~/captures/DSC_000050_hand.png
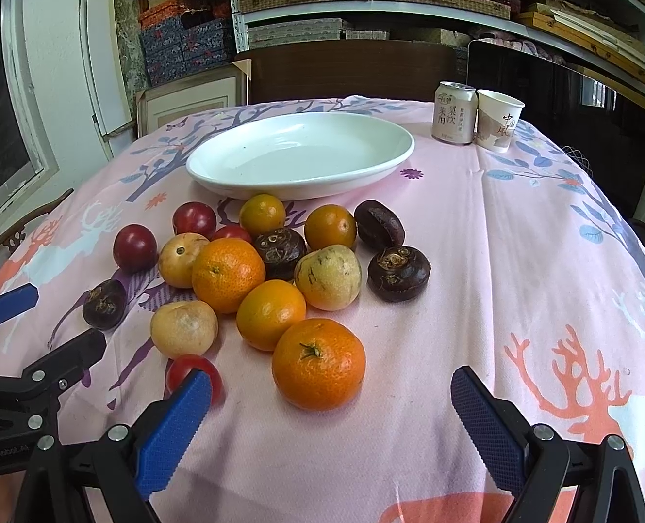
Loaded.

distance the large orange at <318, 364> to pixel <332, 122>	381mm
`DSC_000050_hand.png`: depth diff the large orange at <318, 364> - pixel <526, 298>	-53mm
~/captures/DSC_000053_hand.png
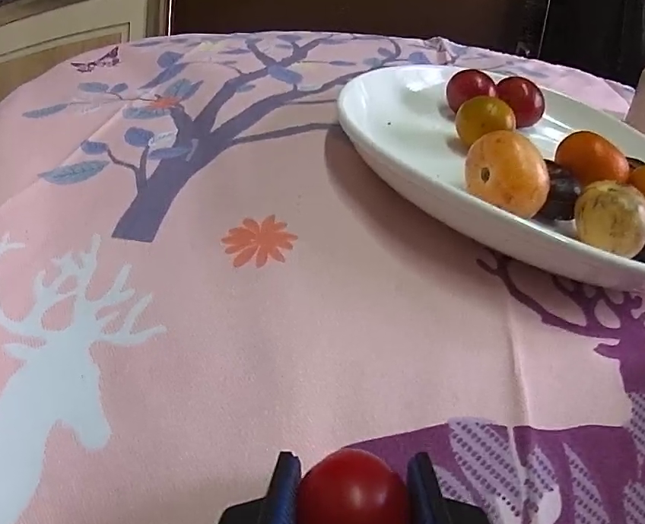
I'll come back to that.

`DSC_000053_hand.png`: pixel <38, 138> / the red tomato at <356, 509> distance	334mm
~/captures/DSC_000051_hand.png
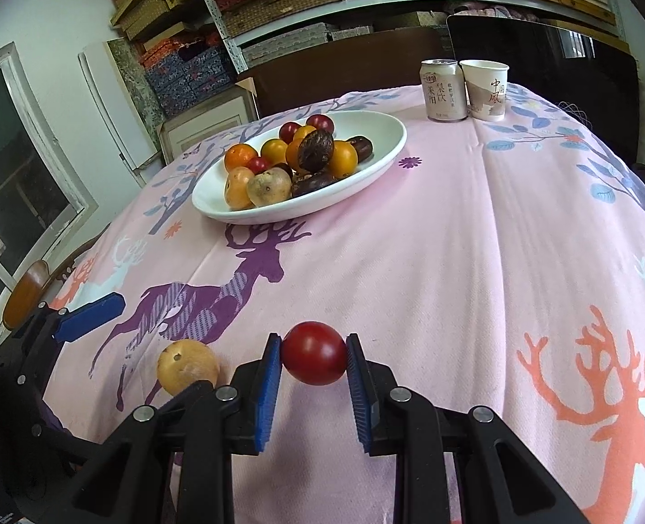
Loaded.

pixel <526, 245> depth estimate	156mm
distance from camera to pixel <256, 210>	218mm
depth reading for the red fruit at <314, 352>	111mm
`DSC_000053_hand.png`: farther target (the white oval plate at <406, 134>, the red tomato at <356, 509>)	the white oval plate
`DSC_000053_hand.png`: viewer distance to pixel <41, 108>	343mm
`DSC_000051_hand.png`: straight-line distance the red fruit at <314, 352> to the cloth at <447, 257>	116mm
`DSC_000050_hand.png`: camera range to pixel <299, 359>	123mm
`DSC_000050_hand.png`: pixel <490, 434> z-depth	68mm
